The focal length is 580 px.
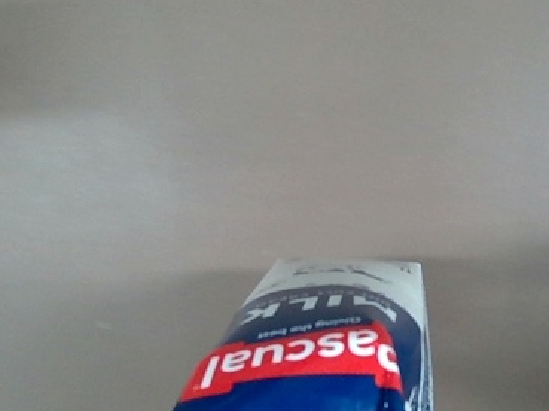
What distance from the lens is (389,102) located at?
0.40m

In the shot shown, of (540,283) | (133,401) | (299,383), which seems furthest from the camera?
(133,401)

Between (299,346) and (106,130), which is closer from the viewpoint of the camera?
(299,346)

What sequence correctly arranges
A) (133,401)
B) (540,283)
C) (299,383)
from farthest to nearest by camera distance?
(133,401), (540,283), (299,383)

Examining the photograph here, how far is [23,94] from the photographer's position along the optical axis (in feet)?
1.37

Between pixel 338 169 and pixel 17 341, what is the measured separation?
25.5 centimetres

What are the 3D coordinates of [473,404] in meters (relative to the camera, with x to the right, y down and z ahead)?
(0.142, 0.142, 0.389)

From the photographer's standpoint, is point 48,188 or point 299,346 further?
point 48,188

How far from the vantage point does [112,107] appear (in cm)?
41.2

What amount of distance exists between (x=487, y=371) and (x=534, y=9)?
9.95 inches

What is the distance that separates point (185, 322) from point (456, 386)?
19.7 centimetres

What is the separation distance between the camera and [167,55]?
1.342ft

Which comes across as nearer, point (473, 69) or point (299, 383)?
point (299, 383)

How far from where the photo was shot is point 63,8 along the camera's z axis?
1.362ft

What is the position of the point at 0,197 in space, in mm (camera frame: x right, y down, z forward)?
(-186, -4, 419)

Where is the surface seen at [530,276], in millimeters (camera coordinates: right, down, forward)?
(180, 49, 386)

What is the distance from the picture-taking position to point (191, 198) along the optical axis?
0.41m

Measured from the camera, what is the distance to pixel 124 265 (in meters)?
0.41

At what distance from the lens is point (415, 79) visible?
0.39 m

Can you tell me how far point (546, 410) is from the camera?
1.261 ft

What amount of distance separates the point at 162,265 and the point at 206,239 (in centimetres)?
3.5

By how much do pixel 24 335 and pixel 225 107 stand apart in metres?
0.21

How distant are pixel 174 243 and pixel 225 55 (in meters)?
0.13
